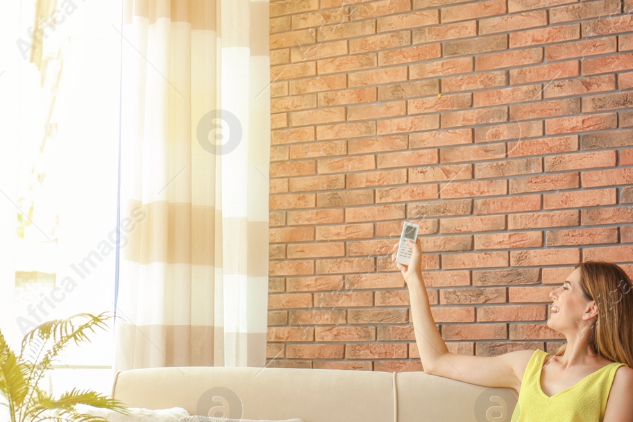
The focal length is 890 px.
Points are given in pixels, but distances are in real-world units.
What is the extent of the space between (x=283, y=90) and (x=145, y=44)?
2.06 ft

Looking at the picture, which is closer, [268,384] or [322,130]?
[268,384]

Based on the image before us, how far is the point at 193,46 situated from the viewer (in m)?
3.45

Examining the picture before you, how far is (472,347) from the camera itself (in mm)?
3123

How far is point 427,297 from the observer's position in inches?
124

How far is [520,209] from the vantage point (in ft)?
10.1

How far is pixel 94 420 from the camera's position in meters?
1.97

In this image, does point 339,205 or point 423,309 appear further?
point 339,205

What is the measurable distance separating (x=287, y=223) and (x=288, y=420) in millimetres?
1129

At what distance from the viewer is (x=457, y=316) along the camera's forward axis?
10.4 feet

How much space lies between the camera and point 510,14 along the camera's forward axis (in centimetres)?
320

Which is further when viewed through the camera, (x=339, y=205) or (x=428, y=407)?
(x=339, y=205)

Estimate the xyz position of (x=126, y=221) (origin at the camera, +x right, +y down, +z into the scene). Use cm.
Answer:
(-67, 4, 320)

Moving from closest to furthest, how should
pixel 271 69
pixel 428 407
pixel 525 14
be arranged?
1. pixel 428 407
2. pixel 525 14
3. pixel 271 69

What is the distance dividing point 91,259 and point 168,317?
33 centimetres

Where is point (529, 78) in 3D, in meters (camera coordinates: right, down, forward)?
(0.75, -0.46, 3.13)

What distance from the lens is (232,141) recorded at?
3519 mm

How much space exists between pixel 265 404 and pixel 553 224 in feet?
3.80

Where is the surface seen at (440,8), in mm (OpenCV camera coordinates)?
(461, -748, 3351)

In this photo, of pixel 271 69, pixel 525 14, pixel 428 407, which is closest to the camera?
pixel 428 407

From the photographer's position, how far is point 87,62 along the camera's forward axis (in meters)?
3.30

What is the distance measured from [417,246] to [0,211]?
129 cm

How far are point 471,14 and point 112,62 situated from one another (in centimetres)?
133
